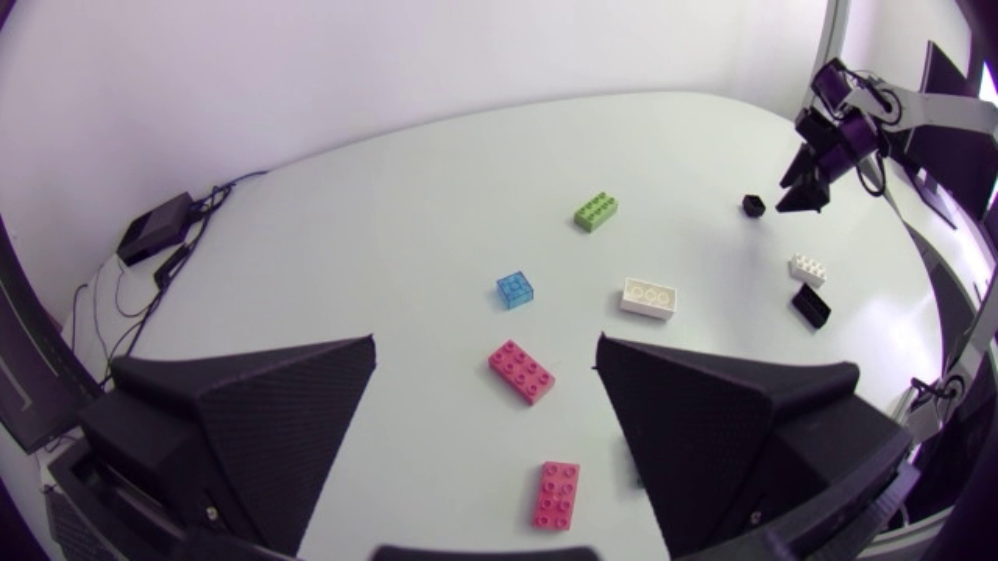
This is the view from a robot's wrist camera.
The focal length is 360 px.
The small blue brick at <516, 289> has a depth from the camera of 39 centimetres.
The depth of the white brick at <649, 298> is 37 centimetres.
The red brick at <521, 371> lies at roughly 32 centimetres from the camera.
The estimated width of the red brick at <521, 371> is 4 centimetres.
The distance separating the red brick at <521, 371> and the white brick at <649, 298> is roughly 17 centimetres.
